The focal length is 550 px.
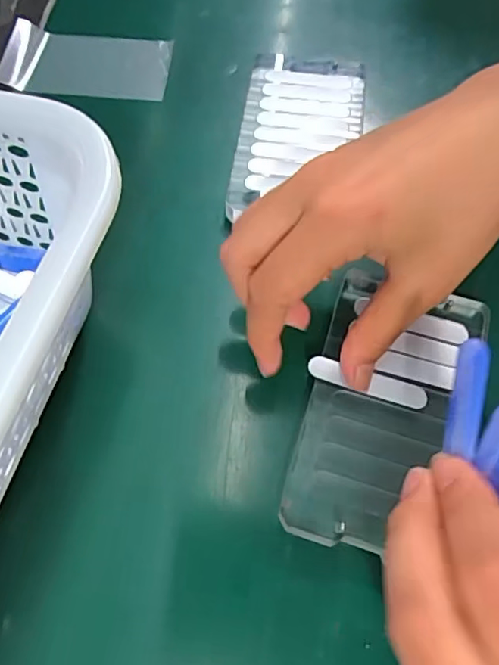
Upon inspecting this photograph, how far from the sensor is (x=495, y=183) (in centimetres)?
19.0

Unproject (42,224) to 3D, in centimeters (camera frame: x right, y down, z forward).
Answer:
(-9.3, -4.9, 24.6)

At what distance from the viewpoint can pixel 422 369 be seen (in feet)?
0.81

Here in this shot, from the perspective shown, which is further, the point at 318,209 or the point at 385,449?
the point at 385,449

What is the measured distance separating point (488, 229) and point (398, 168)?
4.0 centimetres

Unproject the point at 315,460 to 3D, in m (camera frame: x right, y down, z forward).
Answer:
(0.027, 0.052, 0.230)

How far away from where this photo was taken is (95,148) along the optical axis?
7.70 inches

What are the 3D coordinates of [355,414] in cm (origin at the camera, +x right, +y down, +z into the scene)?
(4.5, 3.4, 23.8)

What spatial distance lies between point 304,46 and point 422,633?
33.9 centimetres

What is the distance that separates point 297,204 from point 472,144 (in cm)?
6.2

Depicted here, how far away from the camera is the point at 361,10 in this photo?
0.38 m

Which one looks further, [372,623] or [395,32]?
[395,32]

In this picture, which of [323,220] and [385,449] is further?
[385,449]

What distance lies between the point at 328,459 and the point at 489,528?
10.2 centimetres

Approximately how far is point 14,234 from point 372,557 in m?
0.21

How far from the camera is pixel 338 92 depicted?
1.058 ft

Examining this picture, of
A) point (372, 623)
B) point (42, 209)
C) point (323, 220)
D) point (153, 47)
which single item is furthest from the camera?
point (153, 47)

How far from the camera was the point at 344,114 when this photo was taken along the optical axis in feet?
1.03

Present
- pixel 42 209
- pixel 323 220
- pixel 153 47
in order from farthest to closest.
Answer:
1. pixel 153 47
2. pixel 42 209
3. pixel 323 220

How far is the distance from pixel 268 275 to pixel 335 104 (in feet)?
0.54

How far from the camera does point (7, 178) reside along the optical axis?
9.10 inches

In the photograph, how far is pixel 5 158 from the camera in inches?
8.77

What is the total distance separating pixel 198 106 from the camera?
12.99 inches
